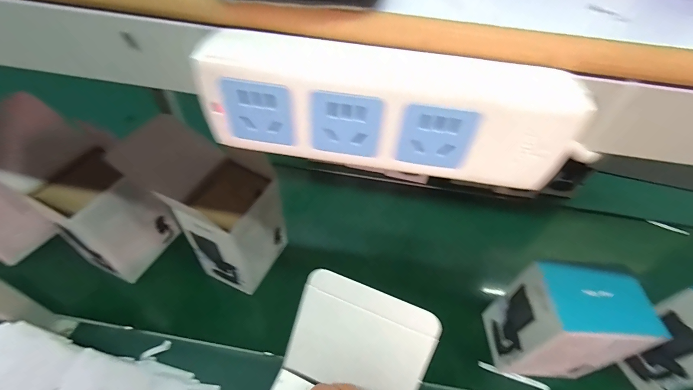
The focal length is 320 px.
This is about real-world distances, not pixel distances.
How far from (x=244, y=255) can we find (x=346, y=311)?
341 mm

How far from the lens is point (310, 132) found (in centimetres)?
15.8

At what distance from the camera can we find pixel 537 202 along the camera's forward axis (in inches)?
36.92

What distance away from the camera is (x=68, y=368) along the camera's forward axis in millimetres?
505

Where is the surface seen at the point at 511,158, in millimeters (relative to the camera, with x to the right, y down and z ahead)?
(76, -17, 150)

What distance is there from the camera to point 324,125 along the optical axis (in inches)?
6.05

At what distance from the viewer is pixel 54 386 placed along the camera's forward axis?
0.487 m

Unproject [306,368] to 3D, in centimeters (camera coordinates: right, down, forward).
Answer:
(-4.7, 20.4, 38.2)

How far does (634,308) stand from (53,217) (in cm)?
90.6

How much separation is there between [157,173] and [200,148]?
108mm

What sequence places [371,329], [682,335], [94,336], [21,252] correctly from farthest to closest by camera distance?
[21,252] → [94,336] → [682,335] → [371,329]

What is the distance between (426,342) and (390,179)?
655 millimetres

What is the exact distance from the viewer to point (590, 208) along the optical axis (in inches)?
37.76

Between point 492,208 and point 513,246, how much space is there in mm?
145

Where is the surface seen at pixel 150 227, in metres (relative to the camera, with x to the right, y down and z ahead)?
(-0.407, 0.067, 0.675)

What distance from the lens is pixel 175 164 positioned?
0.754 m

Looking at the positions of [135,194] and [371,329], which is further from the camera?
[135,194]

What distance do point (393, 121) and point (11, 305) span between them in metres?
0.731

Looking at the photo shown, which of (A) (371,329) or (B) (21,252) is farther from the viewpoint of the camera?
(B) (21,252)

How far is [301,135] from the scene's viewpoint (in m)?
0.159

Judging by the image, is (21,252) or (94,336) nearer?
(94,336)

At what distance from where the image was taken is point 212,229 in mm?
540

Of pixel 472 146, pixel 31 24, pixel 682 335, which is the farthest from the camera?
pixel 682 335
